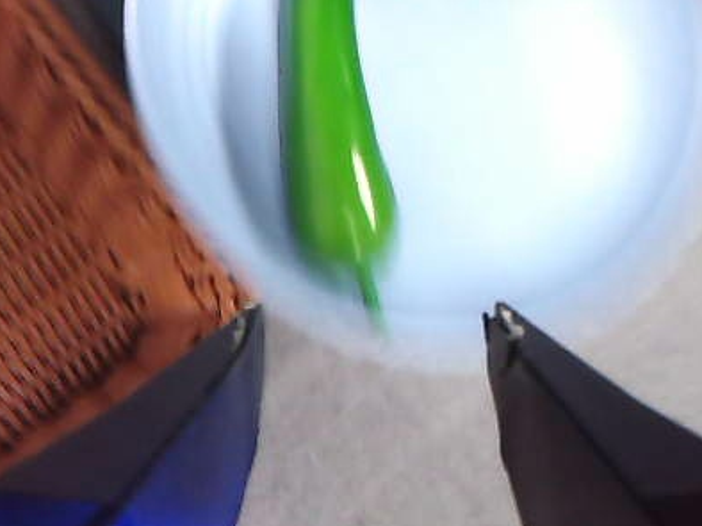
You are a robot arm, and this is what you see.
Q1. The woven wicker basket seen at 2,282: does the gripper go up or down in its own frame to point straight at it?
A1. down

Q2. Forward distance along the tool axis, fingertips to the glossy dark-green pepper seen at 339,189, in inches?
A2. 4.5

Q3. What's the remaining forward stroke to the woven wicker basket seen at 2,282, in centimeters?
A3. 18.4

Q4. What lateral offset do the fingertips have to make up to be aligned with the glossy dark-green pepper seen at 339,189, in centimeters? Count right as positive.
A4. -1.2

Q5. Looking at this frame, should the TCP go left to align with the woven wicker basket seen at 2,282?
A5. yes

